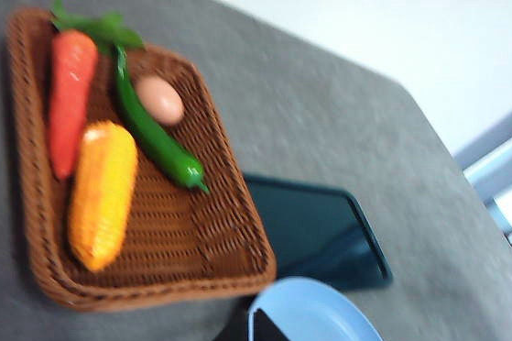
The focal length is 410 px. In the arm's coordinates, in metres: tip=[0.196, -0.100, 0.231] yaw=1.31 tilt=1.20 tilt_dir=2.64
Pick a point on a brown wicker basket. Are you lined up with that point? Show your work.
Brown wicker basket: pixel (227, 253)
Spot straight below the gripper: below the picture
Offset right in the picture ≈ 0.079 m
Offset up in the picture ≈ 0.185 m
Picture right, in the arm's axes = (cos(yaw), sin(yaw)) = (cos(1.31), sin(1.31)) = (0.258, 0.966)
Picture up, in the arm's axes = (-sin(yaw), cos(yaw)) = (-0.966, 0.258)
Move = offset right * picture right + offset up * picture up = 0.079 * (0.258, 0.966) + 0.185 * (-0.966, 0.258) = (-0.158, 0.124) m
Goal = tip + move = (0.196, -0.100) + (-0.158, 0.124) = (0.038, 0.024) m
Length of the move = sqrt((-0.158)^2 + 0.124^2) = 0.201 m
Lined up (within 0.02 m)? 0.201 >= 0.02, so no
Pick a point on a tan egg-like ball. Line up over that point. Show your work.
Tan egg-like ball: pixel (161, 99)
Spot straight below the gripper: below the picture
Offset right in the picture ≈ -0.021 m
Offset up in the picture ≈ 0.331 m
Picture right, in the arm's axes = (cos(yaw), sin(yaw)) = (cos(1.31), sin(1.31)) = (0.258, 0.966)
Picture up, in the arm's axes = (-sin(yaw), cos(yaw)) = (-0.966, 0.258)
Move = offset right * picture right + offset up * picture up = -0.021 * (0.258, 0.966) + 0.331 * (-0.966, 0.258) = (-0.325, 0.065) m
Goal = tip + move = (0.196, -0.100) + (-0.325, 0.065) = (-0.129, -0.035) m
Length of the move = sqrt((-0.325)^2 + 0.065^2) = 0.331 m
Already lined up (within 0.02 m)? 0.331 >= 0.02, so no
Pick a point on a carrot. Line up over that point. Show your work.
Carrot: pixel (70, 92)
Spot straight below the gripper: below the picture
Offset right in the picture ≈ -0.096 m
Offset up in the picture ≈ 0.266 m
Picture right, in the arm's axes = (cos(yaw), sin(yaw)) = (cos(1.31), sin(1.31)) = (0.258, 0.966)
Picture up, in the arm's axes = (-sin(yaw), cos(yaw)) = (-0.966, 0.258)
Move = offset right * picture right + offset up * picture up = -0.096 * (0.258, 0.966) + 0.266 * (-0.966, 0.258) = (-0.282, -0.024) m
Goal = tip + move = (0.196, -0.100) + (-0.282, -0.024) = (-0.086, -0.124) m
Length of the move = sqrt((-0.282)^2 + (-0.024)^2) = 0.283 m
Already lined up (within 0.02 m)? 0.283 >= 0.02, so no
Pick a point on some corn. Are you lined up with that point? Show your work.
Corn: pixel (103, 194)
Spot straight below the gripper: below the picture
Offset right in the picture ≈ -0.043 m
Offset up in the picture ≈ 0.169 m
Picture right, in the arm's axes = (cos(yaw), sin(yaw)) = (cos(1.31), sin(1.31)) = (0.258, 0.966)
Picture up, in the arm's axes = (-sin(yaw), cos(yaw)) = (-0.966, 0.258)
Move = offset right * picture right + offset up * picture up = -0.043 * (0.258, 0.966) + 0.169 * (-0.966, 0.258) = (-0.174, 0.002) m
Goal = tip + move = (0.196, -0.100) + (-0.174, 0.002) = (0.022, -0.098) m
Length of the move = sqrt((-0.174)^2 + 0.002^2) = 0.174 m
Lined up (within 0.02 m)? 0.174 >= 0.02, so no
